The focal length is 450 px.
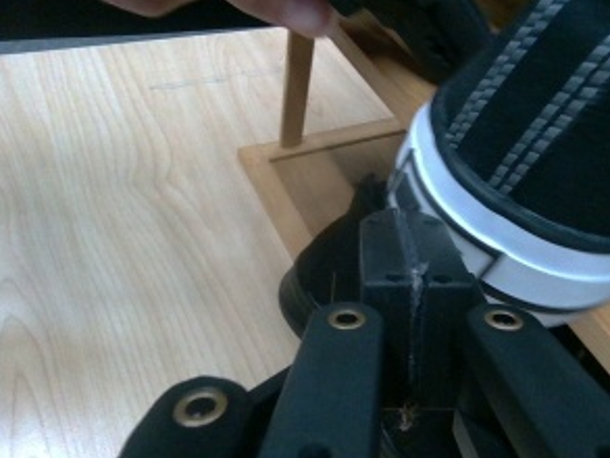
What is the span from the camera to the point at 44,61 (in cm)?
45.3

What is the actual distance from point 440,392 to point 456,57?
4.97 inches

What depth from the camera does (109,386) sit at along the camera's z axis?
278 mm

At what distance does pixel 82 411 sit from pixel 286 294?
130 mm

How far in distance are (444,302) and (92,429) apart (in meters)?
0.25

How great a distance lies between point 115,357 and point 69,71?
29.5 cm

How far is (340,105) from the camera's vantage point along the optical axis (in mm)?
466

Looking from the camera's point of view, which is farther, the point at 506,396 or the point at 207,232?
the point at 207,232

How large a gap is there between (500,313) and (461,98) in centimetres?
7.3

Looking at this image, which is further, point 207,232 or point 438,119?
point 207,232

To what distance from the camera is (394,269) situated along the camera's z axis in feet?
0.28

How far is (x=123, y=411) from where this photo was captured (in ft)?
0.89

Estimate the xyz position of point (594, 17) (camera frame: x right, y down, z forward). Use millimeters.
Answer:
(65, -48, 95)

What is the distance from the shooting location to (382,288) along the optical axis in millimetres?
80

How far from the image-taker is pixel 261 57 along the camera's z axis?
19.74 inches

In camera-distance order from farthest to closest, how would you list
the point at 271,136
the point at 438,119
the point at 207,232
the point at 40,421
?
the point at 271,136 > the point at 207,232 > the point at 40,421 > the point at 438,119

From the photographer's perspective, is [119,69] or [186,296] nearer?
[186,296]

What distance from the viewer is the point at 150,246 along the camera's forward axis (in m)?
0.34

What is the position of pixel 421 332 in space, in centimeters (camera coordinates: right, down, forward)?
(2.1, 1.9, 8.0)

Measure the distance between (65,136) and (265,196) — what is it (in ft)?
0.58

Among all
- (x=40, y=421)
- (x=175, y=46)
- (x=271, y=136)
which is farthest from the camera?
(x=175, y=46)

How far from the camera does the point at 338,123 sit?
0.45 metres

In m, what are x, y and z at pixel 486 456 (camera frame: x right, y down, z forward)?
(0.028, 0.035, 0.067)
